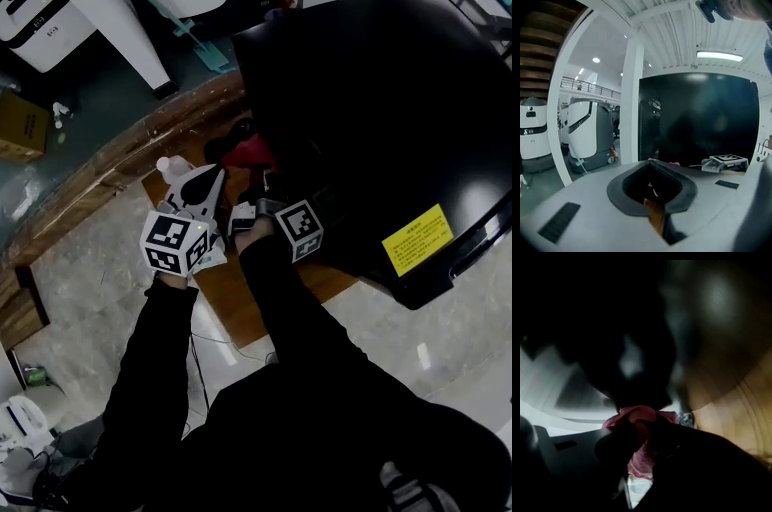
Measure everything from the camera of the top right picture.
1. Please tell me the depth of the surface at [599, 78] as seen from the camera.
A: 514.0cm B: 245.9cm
A: 514.0cm
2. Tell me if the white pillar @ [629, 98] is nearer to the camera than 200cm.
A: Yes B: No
A: Yes
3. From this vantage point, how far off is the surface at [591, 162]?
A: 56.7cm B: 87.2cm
B: 87.2cm
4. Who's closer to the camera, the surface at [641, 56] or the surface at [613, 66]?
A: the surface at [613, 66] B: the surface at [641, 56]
B: the surface at [641, 56]
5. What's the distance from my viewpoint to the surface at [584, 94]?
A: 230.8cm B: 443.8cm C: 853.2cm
B: 443.8cm
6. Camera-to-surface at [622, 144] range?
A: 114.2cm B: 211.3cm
A: 114.2cm
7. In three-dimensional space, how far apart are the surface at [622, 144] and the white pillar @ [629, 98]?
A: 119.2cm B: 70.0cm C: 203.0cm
B: 70.0cm
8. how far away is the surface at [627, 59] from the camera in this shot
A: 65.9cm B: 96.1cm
B: 96.1cm
